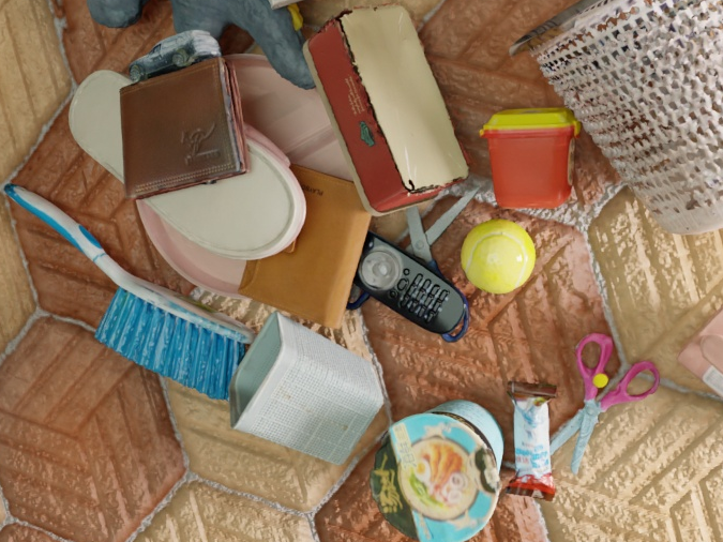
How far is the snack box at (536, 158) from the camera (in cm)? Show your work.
Edges: (530, 108), (530, 208)
Physical size: about 8.5 cm
Size in the image = 208 - 108 = 100 px
Focal length: about 980 px
Depth = focal length * physical size / size in the image = 980 * 8.5 / 100 = 83.3 cm
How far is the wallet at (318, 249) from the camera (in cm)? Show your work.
Edges: (331, 176), (289, 315)
Physical size: about 13.0 cm
Size in the image = sqrt((331 - 289)^2 + (315 - 176)^2) = 145 px
Depth = focal length * physical size / size in the image = 980 * 13.0 / 145 = 87.9 cm
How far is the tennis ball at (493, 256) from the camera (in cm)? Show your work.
Edges: (460, 256), (536, 256)
Physical size: about 6.7 cm
Size in the image = 536 - 460 = 76 px
Depth = focal length * physical size / size in the image = 980 * 6.7 / 76 = 86.4 cm
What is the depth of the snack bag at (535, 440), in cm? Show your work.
Edges: (532, 383), (530, 496)
Physical size: about 10.2 cm
Size in the image = sqrt((532 - 530)^2 + (496 - 383)^2) = 113 px
Depth = focal length * physical size / size in the image = 980 * 10.2 / 113 = 88.5 cm
